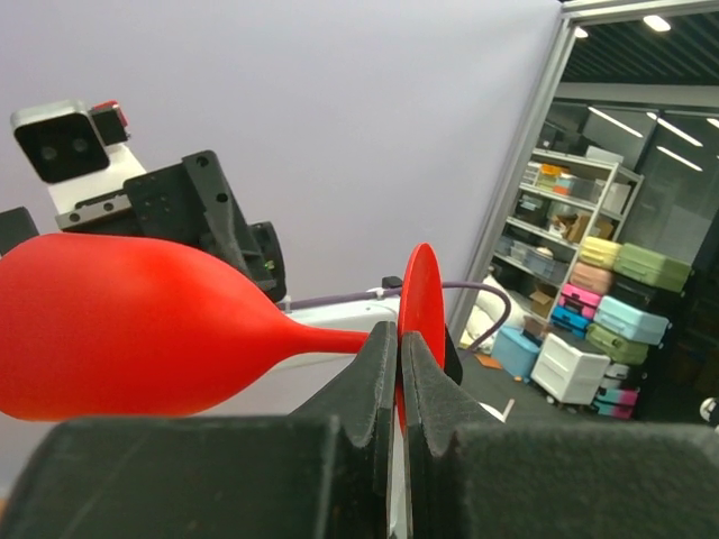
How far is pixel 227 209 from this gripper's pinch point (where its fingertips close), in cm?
18.9

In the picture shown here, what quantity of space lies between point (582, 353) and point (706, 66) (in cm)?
248.2

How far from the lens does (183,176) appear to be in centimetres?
32.9

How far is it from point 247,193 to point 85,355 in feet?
1.87

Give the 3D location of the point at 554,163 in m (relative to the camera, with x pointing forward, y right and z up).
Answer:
(4.583, 1.901, 1.035)

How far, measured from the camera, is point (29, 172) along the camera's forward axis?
62.8cm

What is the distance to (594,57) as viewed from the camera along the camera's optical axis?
4.29m

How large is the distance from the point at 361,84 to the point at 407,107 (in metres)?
0.09

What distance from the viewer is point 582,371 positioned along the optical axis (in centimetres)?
351.6

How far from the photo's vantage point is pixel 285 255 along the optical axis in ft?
2.56

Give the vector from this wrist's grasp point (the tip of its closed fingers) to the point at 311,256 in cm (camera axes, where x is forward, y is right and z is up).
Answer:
(64.9, -8.7, 4.1)

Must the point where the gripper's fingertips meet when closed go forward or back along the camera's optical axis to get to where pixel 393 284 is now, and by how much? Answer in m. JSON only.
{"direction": "forward", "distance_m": 0.382}

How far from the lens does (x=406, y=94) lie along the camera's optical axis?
763 mm

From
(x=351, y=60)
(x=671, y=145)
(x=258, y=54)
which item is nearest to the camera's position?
(x=258, y=54)

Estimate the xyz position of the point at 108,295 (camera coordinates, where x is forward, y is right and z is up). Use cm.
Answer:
(18.5, -9.2, -1.0)

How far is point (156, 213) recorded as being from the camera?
32.7cm

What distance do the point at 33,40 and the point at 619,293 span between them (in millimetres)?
4061

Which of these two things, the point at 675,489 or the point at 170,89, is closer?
the point at 675,489

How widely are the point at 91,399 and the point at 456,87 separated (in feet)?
2.46

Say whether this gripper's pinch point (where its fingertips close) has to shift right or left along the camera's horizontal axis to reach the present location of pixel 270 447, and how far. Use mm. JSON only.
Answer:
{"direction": "left", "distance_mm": 18}

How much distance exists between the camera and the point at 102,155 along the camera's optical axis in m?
0.33

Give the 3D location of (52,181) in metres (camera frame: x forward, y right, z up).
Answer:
(0.330, -0.198, 0.057)

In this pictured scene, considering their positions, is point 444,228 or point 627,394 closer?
point 444,228

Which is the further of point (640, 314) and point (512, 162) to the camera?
point (640, 314)

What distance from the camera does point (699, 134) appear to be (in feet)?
12.92

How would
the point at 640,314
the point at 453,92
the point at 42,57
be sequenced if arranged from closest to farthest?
the point at 42,57, the point at 453,92, the point at 640,314

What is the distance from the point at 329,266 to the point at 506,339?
3.61 meters
